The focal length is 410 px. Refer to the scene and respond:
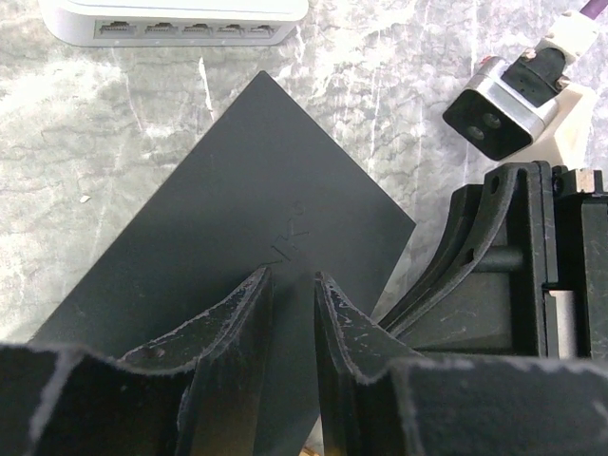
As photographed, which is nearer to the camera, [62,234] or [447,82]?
[62,234]

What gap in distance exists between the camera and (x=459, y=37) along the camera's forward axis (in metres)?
0.270

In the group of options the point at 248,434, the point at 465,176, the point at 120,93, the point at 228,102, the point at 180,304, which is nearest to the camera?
the point at 248,434

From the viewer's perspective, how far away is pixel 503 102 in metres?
0.186

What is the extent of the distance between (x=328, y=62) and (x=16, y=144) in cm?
14.4

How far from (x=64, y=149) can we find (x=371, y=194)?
12.2 cm

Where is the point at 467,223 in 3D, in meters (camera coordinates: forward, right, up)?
(0.196, 0.079, 0.002)

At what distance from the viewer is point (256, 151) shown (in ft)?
0.513

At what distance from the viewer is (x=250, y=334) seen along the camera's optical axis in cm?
11.3

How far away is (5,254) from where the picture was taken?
0.135 m

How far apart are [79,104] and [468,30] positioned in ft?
0.816

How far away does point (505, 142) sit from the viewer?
0.201m

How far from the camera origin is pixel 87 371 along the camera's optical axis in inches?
1.49

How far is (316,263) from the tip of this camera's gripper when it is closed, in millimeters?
18

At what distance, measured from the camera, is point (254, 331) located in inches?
4.74

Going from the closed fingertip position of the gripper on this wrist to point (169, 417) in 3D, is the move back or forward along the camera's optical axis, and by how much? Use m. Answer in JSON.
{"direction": "back", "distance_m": 0.096}

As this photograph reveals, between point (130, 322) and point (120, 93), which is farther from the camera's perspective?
point (120, 93)

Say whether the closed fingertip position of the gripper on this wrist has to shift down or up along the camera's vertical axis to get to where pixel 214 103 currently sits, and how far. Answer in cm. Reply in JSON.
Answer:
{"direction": "up", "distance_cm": 7.3}

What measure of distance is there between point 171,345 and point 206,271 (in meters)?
0.063

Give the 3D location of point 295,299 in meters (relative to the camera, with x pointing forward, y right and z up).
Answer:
(0.157, -0.003, -0.027)

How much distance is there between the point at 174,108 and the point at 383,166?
0.365 feet

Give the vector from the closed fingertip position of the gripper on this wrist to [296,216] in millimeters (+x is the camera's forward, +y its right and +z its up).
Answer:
(12, 2, 23)

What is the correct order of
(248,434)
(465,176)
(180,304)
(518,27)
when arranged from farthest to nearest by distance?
(518,27) > (465,176) > (180,304) > (248,434)

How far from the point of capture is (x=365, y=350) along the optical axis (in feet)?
0.258

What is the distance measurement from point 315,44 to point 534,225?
13.6 centimetres

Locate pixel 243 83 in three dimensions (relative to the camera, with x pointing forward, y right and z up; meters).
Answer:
(0.186, -0.027, 0.066)

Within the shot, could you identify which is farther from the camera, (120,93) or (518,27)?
(518,27)
